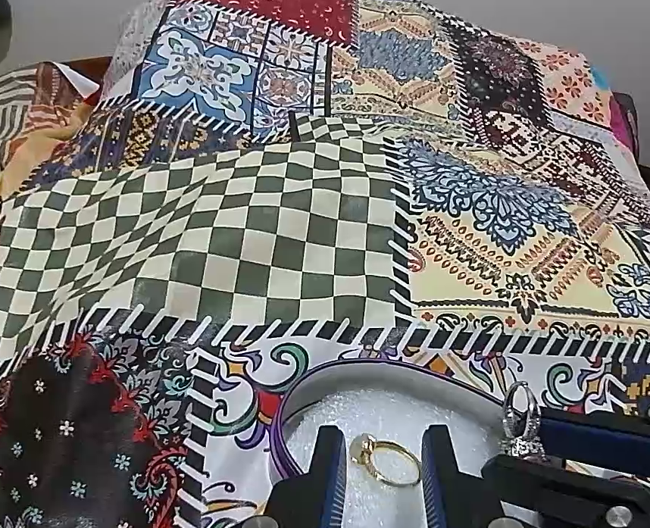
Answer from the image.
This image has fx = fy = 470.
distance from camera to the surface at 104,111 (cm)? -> 40.2 centimeters
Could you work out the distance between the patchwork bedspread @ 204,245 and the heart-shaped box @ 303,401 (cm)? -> 8.8 centimeters
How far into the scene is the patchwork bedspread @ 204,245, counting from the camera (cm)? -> 20.2 centimeters
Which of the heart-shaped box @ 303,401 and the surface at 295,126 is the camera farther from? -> the surface at 295,126
